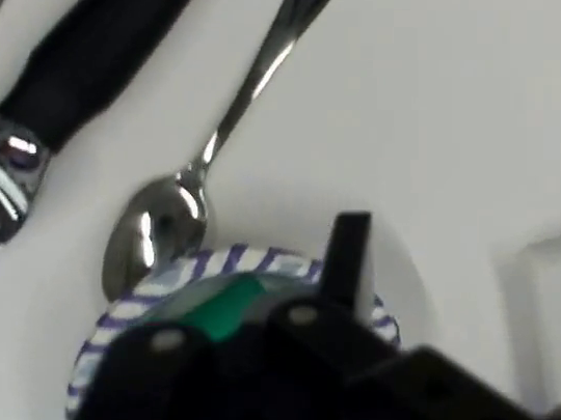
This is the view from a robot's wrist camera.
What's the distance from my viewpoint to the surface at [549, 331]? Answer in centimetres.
39.4

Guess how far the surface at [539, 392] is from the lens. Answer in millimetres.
413

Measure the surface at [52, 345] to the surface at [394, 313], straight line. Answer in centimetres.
15.9

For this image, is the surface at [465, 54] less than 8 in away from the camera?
no

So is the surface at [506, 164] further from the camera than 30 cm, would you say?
yes

